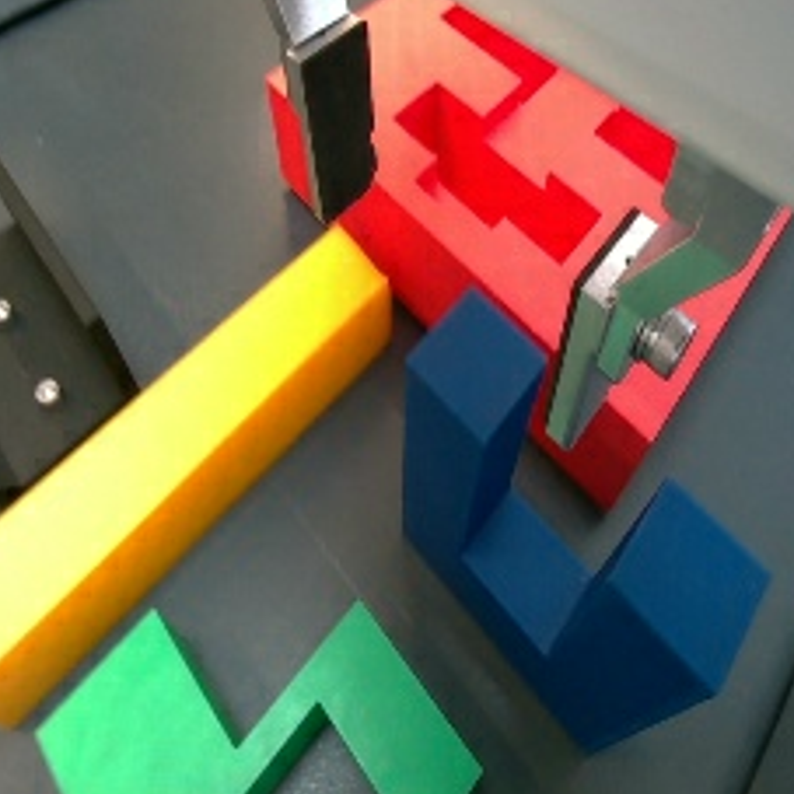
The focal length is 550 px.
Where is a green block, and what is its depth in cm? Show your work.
Location: (138, 753)
Edge pixels: (43, 727), (449, 727)
Size in the image = 449 - 43 = 406 px
Real size ≈ 13.4 cm
Distance from the camera = focal length × real size / size in the image = 550 × 13.4 / 406 = 18.2 cm
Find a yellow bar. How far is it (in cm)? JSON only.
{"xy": [78, 550], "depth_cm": 19.5}
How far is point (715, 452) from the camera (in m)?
0.26
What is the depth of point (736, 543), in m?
0.14
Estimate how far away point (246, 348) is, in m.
0.23
